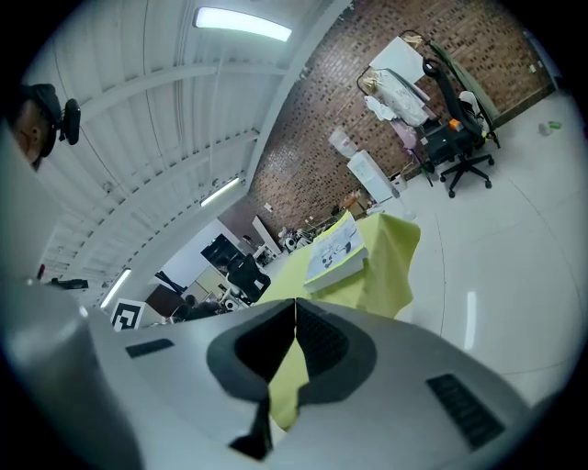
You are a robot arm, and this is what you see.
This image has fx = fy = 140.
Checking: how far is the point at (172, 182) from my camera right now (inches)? Maybe 82.5 inches.
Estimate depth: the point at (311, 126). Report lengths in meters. Looks like 2.182 meters.
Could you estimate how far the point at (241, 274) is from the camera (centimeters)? About 192.0 centimeters from the camera.
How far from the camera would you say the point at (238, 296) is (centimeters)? Roughly 208.6 centimeters.
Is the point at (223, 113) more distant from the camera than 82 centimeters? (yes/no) Yes.
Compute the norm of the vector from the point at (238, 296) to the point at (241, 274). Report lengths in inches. That's roughly 19.3 inches.
